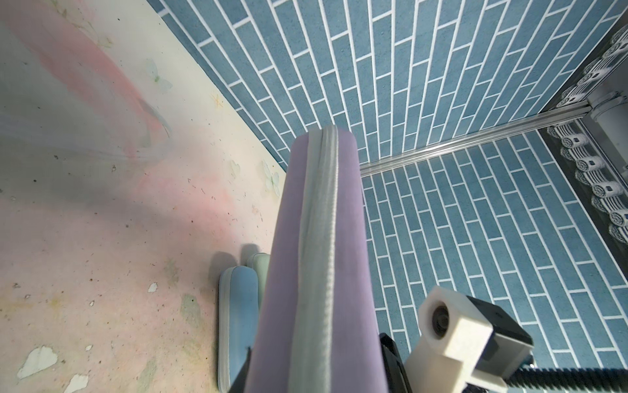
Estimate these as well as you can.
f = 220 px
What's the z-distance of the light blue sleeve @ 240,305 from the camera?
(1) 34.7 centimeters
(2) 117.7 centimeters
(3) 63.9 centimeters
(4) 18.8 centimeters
(1)
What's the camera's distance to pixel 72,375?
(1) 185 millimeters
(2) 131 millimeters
(1)
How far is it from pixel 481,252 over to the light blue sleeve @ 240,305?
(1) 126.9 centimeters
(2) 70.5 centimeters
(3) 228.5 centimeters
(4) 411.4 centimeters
(2)
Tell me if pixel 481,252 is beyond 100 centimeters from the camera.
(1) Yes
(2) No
(2)
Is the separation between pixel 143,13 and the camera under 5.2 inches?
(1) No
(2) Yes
(1)
